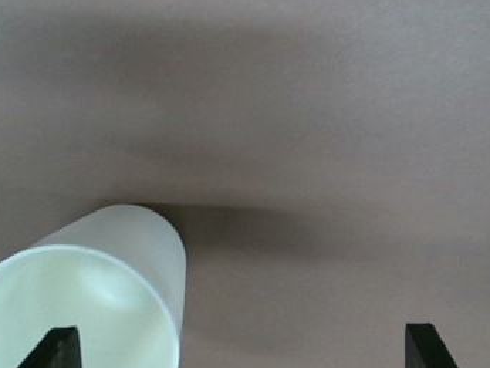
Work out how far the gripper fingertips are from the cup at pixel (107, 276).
12.4cm

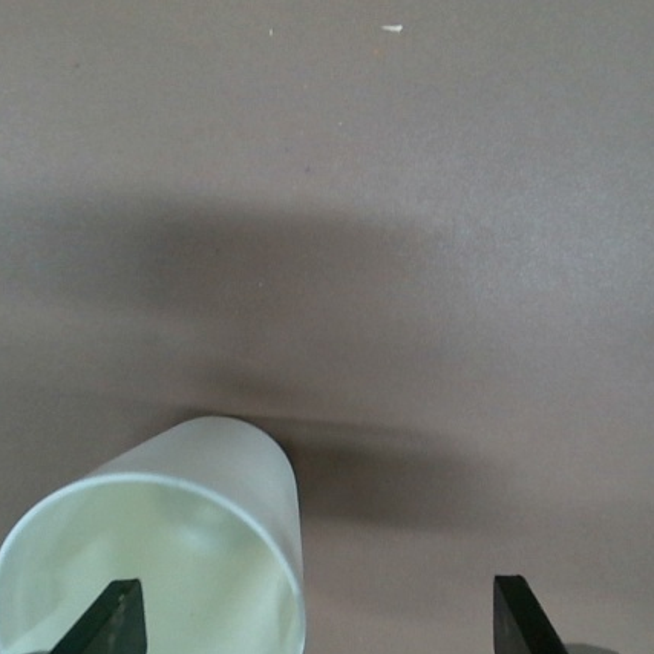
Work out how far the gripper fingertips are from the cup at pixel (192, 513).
7.4cm

